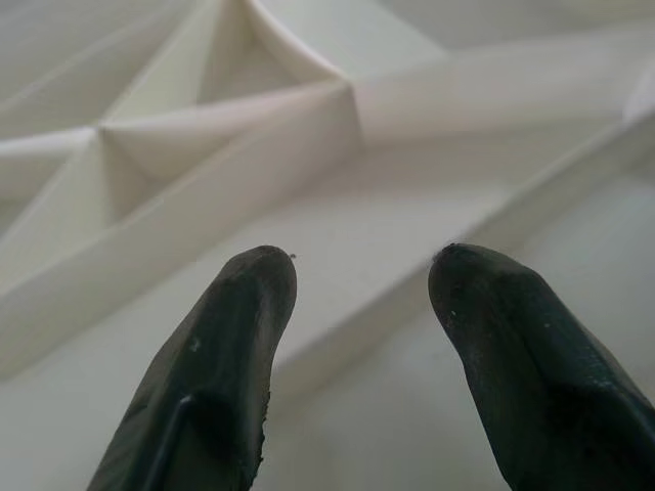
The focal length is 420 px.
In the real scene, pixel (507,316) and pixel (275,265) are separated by 4.6 centimeters, point to point.
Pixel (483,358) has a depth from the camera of 7.6 centimeters.
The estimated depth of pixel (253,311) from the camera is 7.1 centimeters.
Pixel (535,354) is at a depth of 6.0 centimeters.
